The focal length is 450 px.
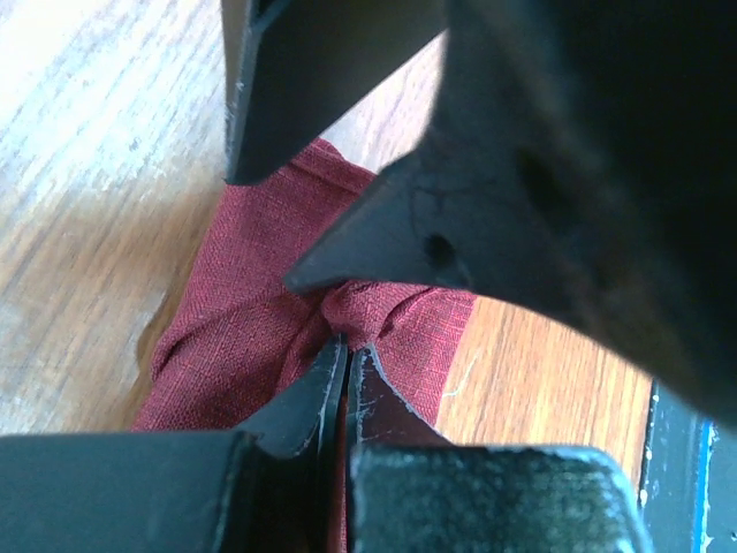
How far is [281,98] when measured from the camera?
0.093m

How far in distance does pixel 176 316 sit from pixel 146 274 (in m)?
0.016

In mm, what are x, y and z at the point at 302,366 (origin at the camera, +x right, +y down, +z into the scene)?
(-23, 27, 141)

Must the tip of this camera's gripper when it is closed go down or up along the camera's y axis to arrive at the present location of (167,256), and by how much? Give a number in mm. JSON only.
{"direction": "up", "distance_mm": 32}

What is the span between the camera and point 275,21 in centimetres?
7.0

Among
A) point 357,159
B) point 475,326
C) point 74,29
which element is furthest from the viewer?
point 475,326

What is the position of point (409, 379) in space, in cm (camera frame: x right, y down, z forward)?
(1.2, 3.4, 15.5)

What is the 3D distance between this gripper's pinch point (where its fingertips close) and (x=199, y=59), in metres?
0.111

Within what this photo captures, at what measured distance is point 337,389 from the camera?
105 mm

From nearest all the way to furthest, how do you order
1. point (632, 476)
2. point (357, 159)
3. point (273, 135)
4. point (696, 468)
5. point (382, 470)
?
point (382, 470), point (273, 135), point (357, 159), point (632, 476), point (696, 468)

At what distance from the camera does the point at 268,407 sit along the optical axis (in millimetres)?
92

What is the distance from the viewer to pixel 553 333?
9.08 inches

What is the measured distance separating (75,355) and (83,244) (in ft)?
0.100

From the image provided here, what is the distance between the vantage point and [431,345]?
0.523 feet

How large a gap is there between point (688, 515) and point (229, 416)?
0.293 metres

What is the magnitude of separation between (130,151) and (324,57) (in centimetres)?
7.9

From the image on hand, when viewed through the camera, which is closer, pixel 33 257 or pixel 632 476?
pixel 33 257

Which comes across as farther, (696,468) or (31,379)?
(696,468)

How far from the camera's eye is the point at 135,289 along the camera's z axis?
0.426 feet

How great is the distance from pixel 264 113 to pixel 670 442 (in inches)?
12.06

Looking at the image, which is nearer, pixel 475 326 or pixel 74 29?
pixel 74 29

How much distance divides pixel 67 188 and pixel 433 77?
0.156m

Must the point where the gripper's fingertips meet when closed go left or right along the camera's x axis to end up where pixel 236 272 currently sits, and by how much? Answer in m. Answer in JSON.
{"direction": "left", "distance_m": 0.034}

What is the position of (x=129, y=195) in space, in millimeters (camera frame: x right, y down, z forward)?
(-73, -25, 132)

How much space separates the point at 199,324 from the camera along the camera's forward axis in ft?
0.419

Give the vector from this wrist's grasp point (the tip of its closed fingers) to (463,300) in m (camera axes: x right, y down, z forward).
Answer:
(0.041, -0.017, 0.020)

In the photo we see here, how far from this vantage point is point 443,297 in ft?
0.527
